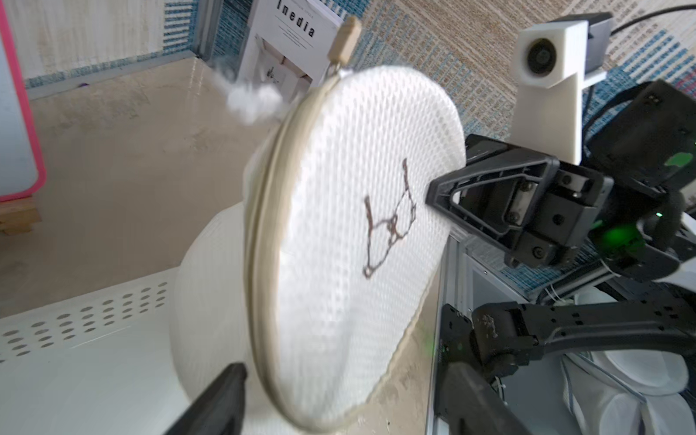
Input: Is the spot at pixel (515, 308) at less than 200 mm from the camera? Yes or no?
Output: No.
Input: Quick one: the spot at pixel (224, 45) or the spot at pixel (92, 251), which is farther out from the camera?
Output: The spot at pixel (224, 45).
Input: Which of the spot at pixel (617, 236) or the spot at pixel (498, 330) is the shorter distance from the camera?
Output: The spot at pixel (617, 236).
